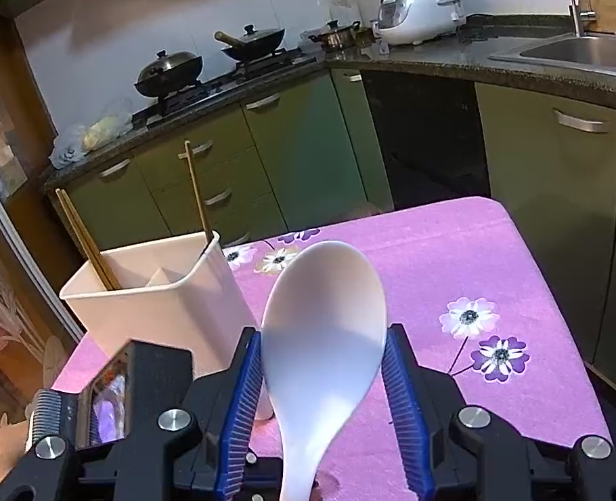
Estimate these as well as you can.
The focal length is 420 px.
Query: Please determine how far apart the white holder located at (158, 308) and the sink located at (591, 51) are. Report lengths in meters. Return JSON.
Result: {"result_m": 1.079}
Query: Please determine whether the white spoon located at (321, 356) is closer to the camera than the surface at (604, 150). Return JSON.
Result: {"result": true}
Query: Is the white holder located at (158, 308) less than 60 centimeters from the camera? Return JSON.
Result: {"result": true}
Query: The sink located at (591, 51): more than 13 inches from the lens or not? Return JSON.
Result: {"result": true}
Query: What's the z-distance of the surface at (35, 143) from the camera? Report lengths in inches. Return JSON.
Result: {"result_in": 62.1}
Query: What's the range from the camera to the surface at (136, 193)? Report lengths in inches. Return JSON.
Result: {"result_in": 62.4}
